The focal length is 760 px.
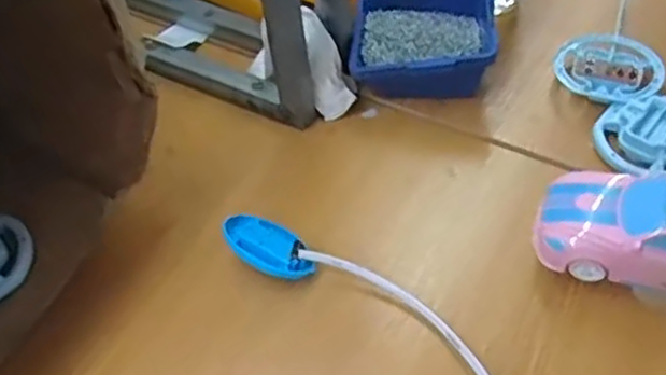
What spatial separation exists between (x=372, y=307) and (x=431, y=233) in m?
0.085

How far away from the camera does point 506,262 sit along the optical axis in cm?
61.6

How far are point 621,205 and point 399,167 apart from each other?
0.214 metres

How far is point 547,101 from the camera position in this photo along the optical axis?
721 mm

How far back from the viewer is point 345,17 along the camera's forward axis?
70.3 centimetres

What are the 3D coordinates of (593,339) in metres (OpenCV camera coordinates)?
(0.196, 0.114, 0.561)

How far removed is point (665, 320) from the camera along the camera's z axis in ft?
1.825

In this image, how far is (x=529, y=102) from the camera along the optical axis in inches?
28.54

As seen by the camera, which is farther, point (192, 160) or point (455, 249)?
point (192, 160)

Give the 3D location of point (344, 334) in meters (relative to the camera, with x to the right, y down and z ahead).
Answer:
(0.010, 0.116, 0.602)

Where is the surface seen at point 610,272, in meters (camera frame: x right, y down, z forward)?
(0.204, 0.062, 0.547)

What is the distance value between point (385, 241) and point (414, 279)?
0.045 m

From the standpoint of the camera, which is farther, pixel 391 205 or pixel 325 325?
pixel 391 205

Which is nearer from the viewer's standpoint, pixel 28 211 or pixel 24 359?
pixel 24 359

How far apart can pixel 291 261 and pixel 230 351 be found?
0.084 metres

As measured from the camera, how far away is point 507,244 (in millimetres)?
627

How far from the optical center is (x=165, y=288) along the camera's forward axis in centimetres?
63.7

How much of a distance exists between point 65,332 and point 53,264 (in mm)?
60

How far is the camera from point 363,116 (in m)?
0.730

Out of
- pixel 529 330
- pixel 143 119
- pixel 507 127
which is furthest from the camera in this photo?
pixel 507 127

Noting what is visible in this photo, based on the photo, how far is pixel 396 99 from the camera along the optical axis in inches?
29.04

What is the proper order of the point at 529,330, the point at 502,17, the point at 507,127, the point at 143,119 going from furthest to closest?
1. the point at 502,17
2. the point at 507,127
3. the point at 143,119
4. the point at 529,330

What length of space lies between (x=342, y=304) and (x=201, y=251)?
0.131 metres
